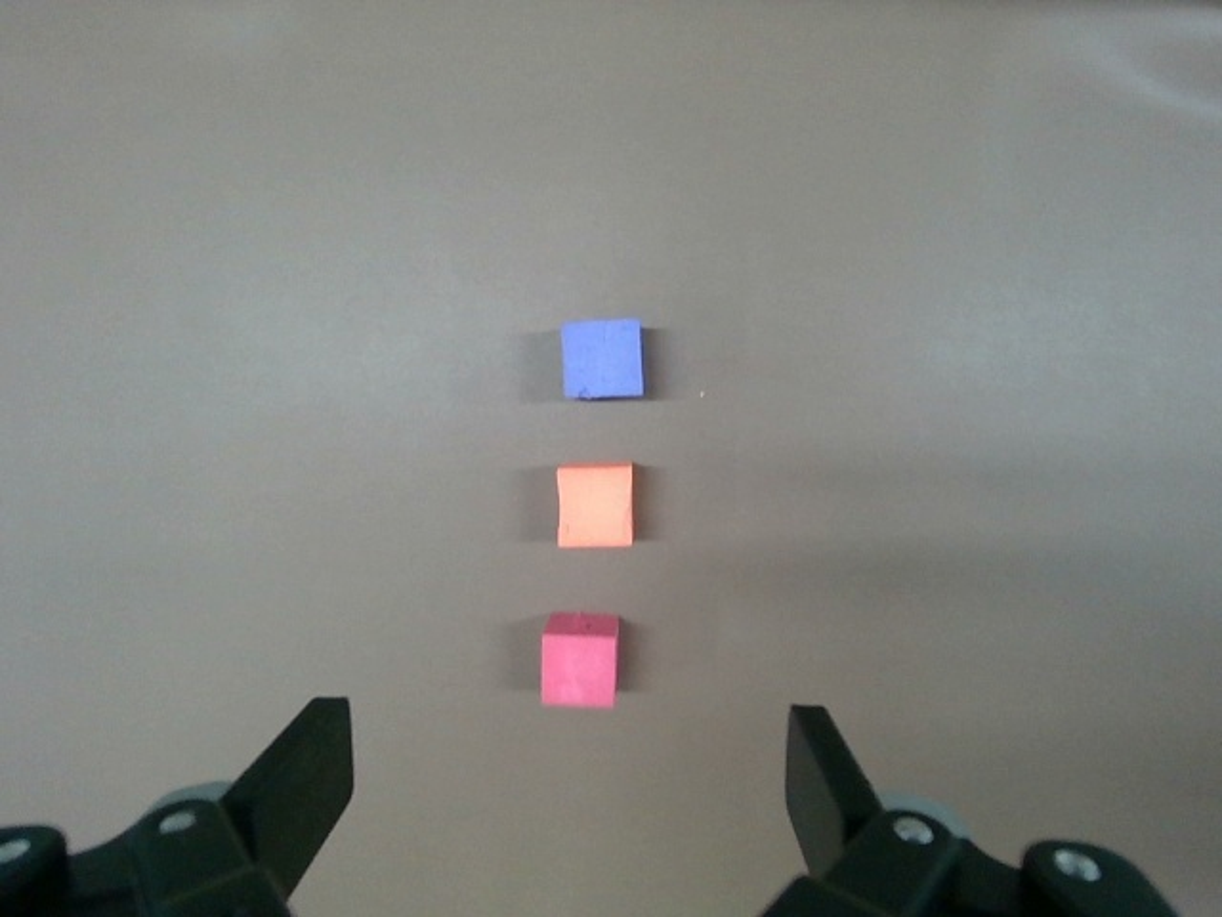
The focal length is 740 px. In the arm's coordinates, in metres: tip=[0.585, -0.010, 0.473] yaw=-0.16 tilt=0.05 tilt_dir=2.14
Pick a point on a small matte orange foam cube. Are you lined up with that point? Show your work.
Small matte orange foam cube: pixel (596, 491)
Going straight down, the gripper lands at: (622, 518)
Gap right in the picture ≈ -0.019 m
Gap up in the picture ≈ 0.020 m
Picture right, in the arm's axes = (cos(yaw), sin(yaw)) = (cos(-0.16), sin(-0.16)) = (0.987, -0.159)
Picture up, in the arm's axes = (-sin(yaw), cos(yaw)) = (0.159, 0.987)
Move = gap right × picture right + gap up × picture up = -0.019 × (0.987, -0.159) + 0.020 × (0.159, 0.987) = (-0.016, 0.023) m
New position = tip + move = (0.585, -0.010) + (-0.016, 0.023) = (0.569, 0.013) m
Length of the move = √((-0.016)² + 0.023²) = 0.028 m
Lined up (within 0.02 m)? 0.028 ≥ 0.02, so no
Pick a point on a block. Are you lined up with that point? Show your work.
Block: pixel (579, 639)
Going straight down, the gripper lands at: (622, 518)
Gap right in the picture ≈ -0.038 m
Gap up in the picture ≈ -0.099 m
Picture right, in the arm's axes = (cos(yaw), sin(yaw)) = (cos(-0.16), sin(-0.16)) = (0.987, -0.159)
Picture up, in the arm's axes = (-sin(yaw), cos(yaw)) = (0.159, 0.987)
Move = gap right × picture right + gap up × picture up = -0.038 × (0.987, -0.159) + (-0.099) × (0.159, 0.987) = (-0.053, -0.092) m
New position = tip + move = (0.585, -0.010) + (-0.053, -0.092) = (0.532, -0.102) m
Length of the move = √((-0.053)² + (-0.092)²) = 0.106 m
Lined up (within 0.02 m)? 0.106 ≥ 0.02, so no
